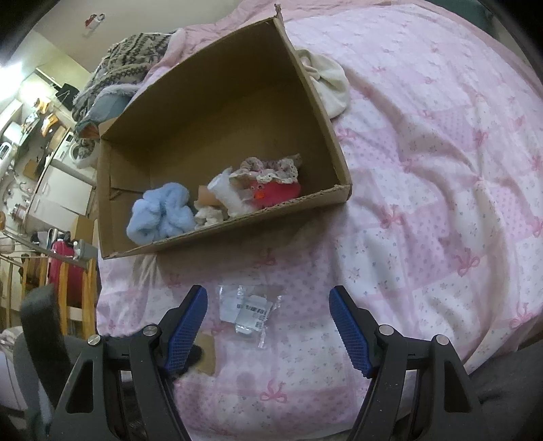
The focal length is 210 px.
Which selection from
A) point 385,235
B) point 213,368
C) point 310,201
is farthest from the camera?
point 213,368

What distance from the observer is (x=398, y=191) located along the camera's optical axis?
0.169 m

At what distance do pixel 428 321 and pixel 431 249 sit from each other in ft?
0.202

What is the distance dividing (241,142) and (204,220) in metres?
0.106

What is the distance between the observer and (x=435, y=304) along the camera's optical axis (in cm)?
12.6

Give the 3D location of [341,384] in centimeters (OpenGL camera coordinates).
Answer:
(5.4, -11.3, -12.2)

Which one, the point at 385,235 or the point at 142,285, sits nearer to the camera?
the point at 385,235

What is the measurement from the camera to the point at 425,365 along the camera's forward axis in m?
0.055

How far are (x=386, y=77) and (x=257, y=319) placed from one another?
370 millimetres

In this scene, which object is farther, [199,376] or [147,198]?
[147,198]

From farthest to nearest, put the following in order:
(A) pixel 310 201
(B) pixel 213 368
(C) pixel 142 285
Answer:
(C) pixel 142 285
(B) pixel 213 368
(A) pixel 310 201

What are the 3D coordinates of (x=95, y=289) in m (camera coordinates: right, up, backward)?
(-1.240, -0.388, -1.060)

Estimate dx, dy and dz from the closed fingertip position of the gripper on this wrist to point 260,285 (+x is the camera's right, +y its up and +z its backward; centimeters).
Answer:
(-1.0, -1.2, -7.1)

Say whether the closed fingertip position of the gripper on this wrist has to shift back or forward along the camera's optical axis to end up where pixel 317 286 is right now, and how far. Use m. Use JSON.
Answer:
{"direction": "forward", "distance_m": 0.045}

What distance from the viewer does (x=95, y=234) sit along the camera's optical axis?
1.578m

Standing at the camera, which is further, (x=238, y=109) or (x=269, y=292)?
(x=238, y=109)

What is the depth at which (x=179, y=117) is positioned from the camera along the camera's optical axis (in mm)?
243

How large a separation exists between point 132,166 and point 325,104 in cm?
29.8

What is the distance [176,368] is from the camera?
0.065 m

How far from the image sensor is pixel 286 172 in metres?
0.176

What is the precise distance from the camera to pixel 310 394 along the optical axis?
12.7 centimetres

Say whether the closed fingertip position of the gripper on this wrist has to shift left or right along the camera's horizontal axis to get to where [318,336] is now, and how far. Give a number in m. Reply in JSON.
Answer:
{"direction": "right", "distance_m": 0.039}

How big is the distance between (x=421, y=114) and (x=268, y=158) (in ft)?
0.683

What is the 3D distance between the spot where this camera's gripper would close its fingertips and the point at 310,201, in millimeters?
64

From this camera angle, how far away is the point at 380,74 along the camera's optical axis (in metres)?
0.217

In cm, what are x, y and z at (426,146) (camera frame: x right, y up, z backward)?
(17.8, 10.1, -17.2)

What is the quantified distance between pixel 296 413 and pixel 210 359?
105 mm
